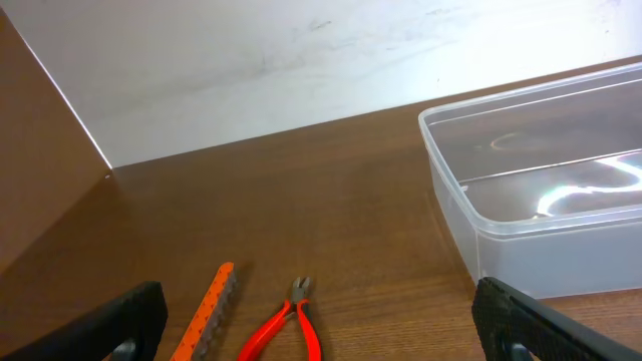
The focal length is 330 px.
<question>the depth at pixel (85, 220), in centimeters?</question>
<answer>Approximately 55.5 centimeters</answer>
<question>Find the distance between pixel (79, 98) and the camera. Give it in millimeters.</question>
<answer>Approximately 636 millimeters</answer>
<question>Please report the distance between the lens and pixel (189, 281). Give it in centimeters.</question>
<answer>Approximately 37.1 centimeters</answer>
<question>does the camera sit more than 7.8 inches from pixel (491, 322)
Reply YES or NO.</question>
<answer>NO</answer>
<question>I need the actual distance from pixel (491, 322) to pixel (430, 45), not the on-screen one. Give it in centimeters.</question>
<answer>Approximately 55.0 centimeters</answer>
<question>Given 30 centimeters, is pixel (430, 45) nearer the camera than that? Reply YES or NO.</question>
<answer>NO</answer>
